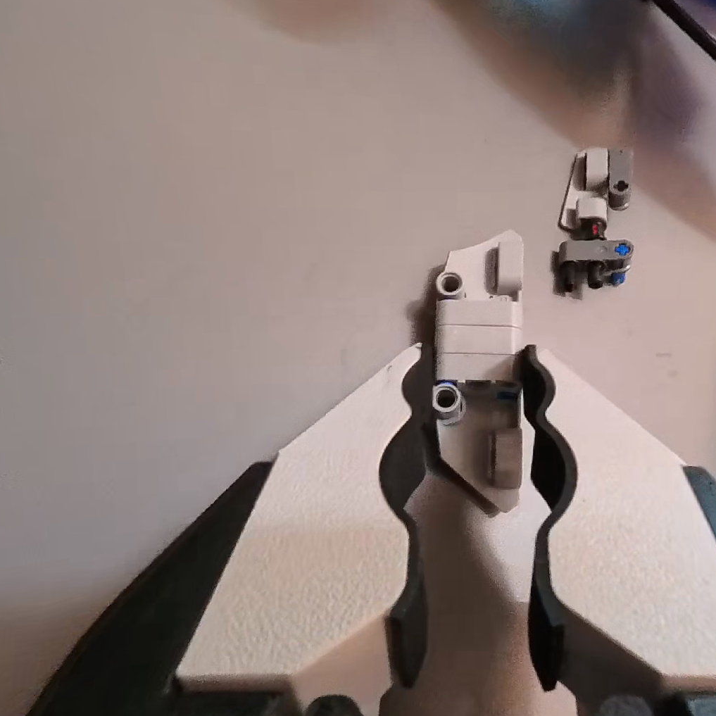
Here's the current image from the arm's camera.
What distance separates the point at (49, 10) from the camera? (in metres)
roughly 0.179 m
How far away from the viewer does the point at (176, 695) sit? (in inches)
roughly 2.5 in
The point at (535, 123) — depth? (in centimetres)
roughly 20.0 cm
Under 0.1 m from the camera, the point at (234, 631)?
yep
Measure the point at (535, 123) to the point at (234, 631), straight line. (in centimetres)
roughly 19.2 cm
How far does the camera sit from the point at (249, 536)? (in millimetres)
roughly 83 mm
